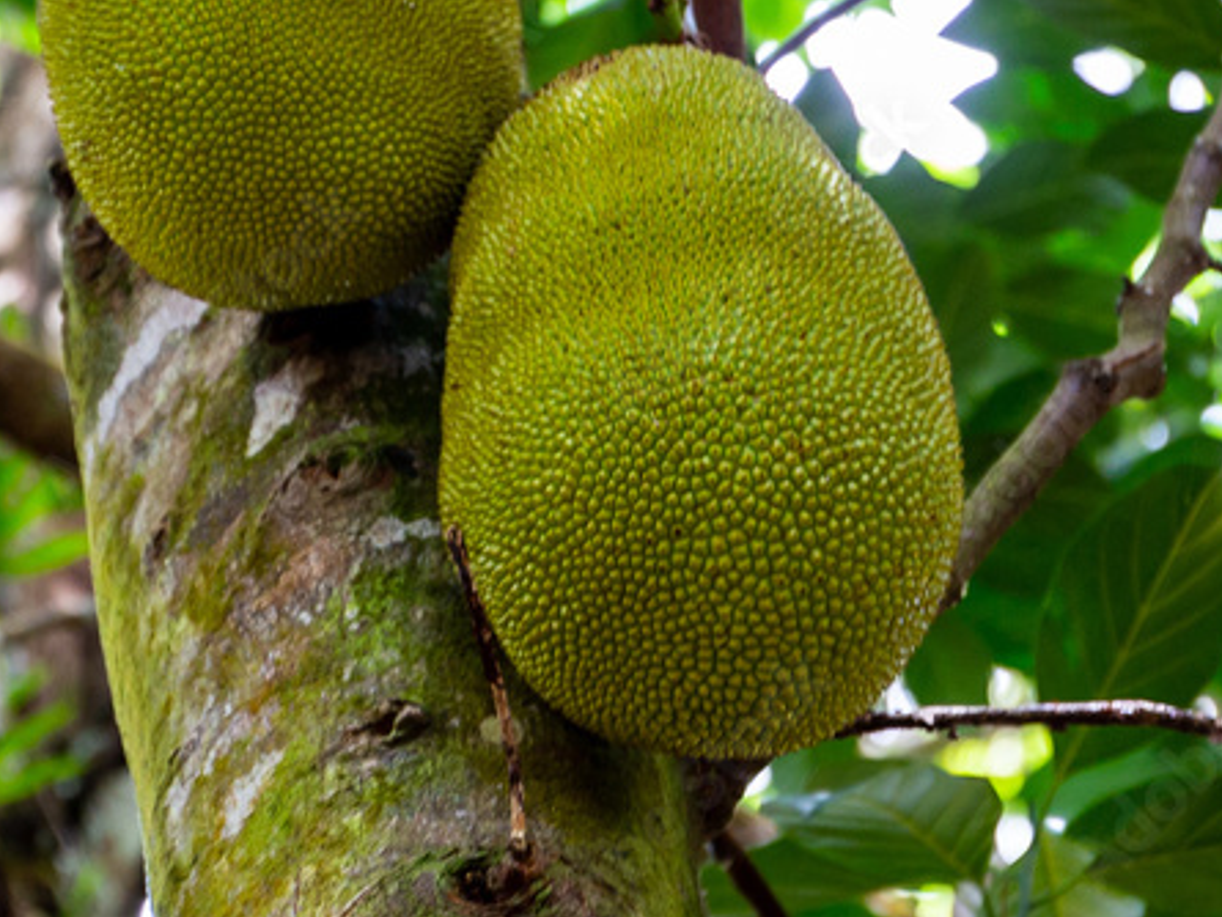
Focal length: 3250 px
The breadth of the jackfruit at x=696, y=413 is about 28.7 centimeters.
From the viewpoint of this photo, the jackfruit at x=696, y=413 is 129.1 centimeters away.
